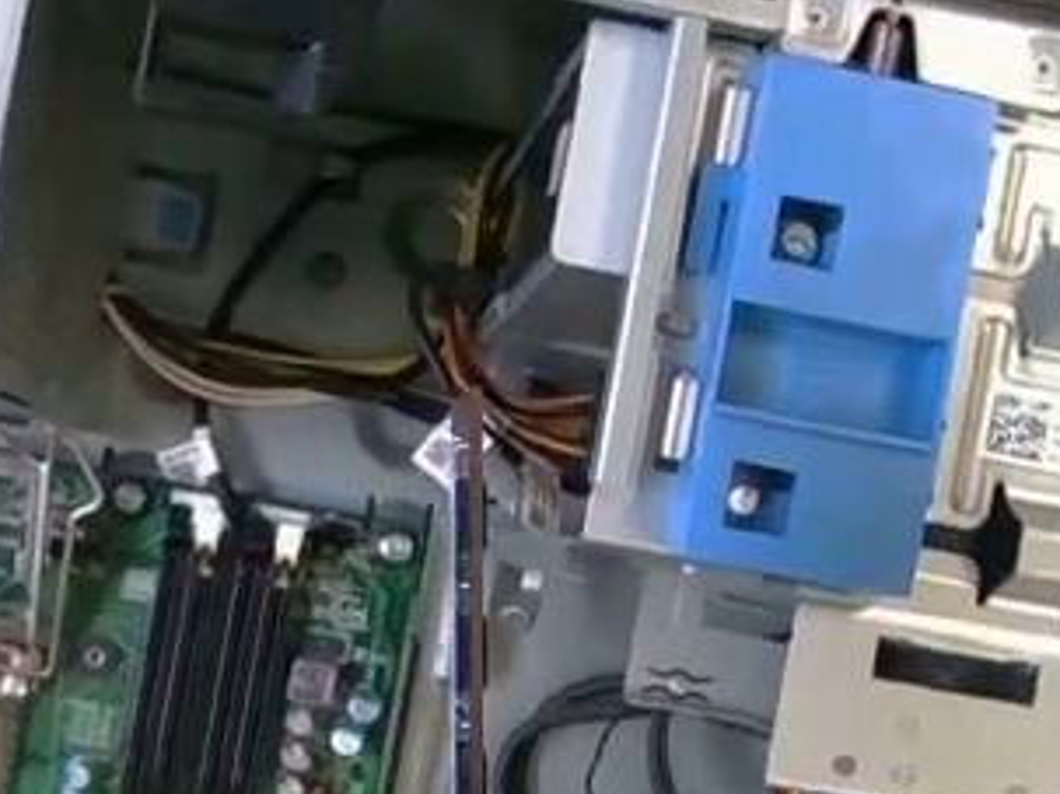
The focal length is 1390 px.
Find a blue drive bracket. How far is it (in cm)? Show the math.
Pixel: (827, 260)
Opposite edges: (770, 574), (863, 71)
Span in pixels = sqrt((863 - 770)^2 + (574 - 71)^2) = 512 px
Real span ≈ 8.1 cm
Depth = focal length * real span / span in pixels = 1390 * 8.1 / 512 = 22.0 cm
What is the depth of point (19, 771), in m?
0.37
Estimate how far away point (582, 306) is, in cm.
26.4
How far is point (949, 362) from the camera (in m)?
0.22
